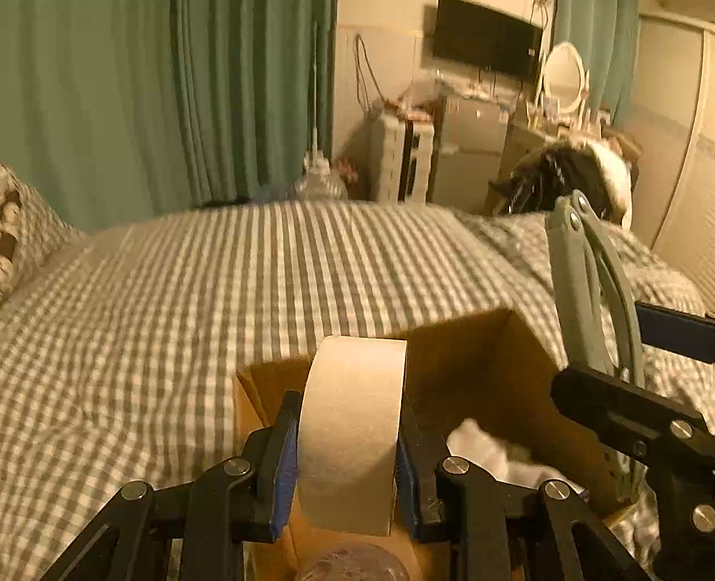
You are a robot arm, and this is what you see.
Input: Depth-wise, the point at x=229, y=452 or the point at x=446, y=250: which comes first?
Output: point at x=229, y=452
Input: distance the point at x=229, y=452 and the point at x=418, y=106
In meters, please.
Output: 1.950
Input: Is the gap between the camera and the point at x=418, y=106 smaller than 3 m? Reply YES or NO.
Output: YES
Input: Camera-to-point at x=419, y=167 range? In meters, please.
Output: 1.698
